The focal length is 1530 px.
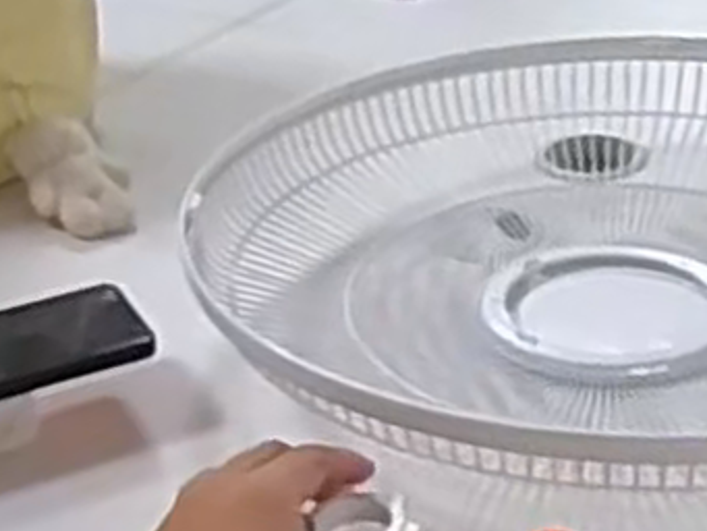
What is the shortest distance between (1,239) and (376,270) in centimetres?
27.9

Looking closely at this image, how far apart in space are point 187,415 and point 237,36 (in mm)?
589

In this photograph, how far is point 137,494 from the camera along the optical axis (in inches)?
30.54

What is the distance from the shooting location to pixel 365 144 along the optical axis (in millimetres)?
1040

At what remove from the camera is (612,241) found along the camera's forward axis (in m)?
0.931

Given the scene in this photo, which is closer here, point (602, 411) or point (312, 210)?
point (602, 411)

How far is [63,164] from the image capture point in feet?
3.461

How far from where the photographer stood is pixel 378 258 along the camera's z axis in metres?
0.960

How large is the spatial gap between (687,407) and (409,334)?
15.6 cm

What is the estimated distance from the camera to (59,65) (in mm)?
1126

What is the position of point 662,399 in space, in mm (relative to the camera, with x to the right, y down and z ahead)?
(154, 69, 828)

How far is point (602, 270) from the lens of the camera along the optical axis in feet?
2.988

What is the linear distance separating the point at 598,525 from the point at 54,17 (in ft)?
1.954

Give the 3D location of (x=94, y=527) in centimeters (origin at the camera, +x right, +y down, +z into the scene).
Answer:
(-13.0, 13.3, 76.5)

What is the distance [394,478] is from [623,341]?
0.612 feet

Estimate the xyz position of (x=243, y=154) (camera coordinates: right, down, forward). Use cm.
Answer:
(-6.8, -6.9, 95.3)

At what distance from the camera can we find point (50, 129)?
107.4 centimetres

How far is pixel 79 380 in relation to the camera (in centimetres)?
82.7

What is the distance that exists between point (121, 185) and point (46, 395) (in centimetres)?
26.4
